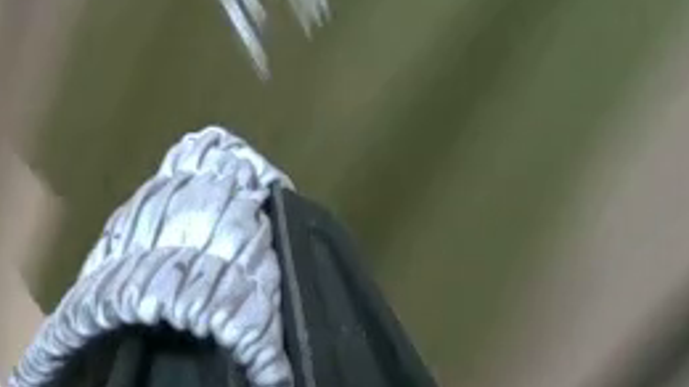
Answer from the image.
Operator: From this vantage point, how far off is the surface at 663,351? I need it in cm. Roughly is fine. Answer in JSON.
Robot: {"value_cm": 75}
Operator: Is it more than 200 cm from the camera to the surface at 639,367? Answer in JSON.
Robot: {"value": false}
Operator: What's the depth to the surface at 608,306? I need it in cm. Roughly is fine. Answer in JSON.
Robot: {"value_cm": 75}
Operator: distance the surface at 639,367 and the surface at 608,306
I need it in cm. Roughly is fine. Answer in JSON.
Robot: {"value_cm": 6}
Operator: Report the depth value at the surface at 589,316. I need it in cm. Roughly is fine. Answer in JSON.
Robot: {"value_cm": 75}
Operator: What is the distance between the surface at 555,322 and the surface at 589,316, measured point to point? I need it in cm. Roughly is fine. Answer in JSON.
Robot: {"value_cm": 3}
